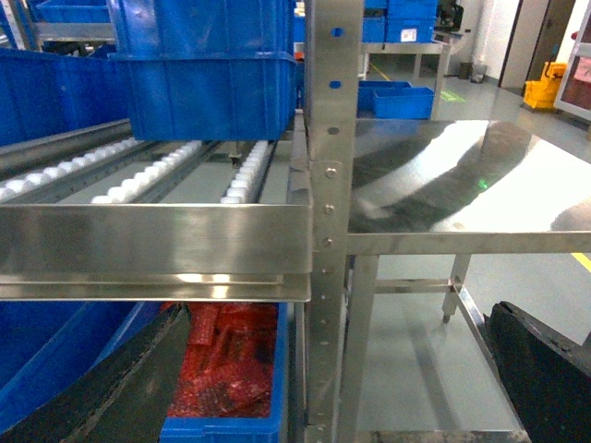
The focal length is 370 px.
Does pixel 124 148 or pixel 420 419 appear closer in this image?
pixel 124 148

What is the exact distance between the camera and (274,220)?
318 mm

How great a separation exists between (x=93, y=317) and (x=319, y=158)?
770 mm

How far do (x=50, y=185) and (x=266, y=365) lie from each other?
1.678 feet

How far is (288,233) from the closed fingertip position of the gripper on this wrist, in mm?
225

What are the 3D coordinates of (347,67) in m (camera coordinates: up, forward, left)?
(0.166, 0.379, -0.047)

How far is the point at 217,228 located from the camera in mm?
322

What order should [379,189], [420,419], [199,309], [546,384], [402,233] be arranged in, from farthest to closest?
[420,419], [199,309], [379,189], [402,233], [546,384]

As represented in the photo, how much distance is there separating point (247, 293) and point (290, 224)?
3.18 inches

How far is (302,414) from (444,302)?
895 mm

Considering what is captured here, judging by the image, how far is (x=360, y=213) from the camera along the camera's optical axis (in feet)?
1.921

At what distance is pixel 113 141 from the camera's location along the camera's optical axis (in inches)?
33.43

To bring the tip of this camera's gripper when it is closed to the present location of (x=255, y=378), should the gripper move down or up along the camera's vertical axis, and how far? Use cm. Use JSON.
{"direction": "down", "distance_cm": 27.5}

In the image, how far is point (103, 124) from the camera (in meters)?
0.860

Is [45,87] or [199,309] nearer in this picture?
[45,87]

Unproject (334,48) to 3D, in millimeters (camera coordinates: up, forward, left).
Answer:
(181, 370, -33)

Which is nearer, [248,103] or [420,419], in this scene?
[248,103]

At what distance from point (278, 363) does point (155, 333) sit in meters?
0.644

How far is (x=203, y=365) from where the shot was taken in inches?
31.06

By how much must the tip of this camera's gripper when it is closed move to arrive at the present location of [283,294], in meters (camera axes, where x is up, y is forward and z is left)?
(-0.040, 0.254, 0.026)

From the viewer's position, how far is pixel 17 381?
64.7 centimetres

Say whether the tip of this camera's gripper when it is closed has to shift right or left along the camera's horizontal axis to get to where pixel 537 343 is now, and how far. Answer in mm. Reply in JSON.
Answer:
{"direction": "right", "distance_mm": 44}

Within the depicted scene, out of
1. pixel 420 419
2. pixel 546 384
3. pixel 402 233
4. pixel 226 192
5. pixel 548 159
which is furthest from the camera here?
pixel 420 419

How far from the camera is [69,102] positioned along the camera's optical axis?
799mm

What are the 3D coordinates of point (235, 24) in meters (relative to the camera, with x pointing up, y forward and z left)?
(0.382, 0.687, 0.123)

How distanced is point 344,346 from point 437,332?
86.7 centimetres

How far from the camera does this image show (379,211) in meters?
0.593
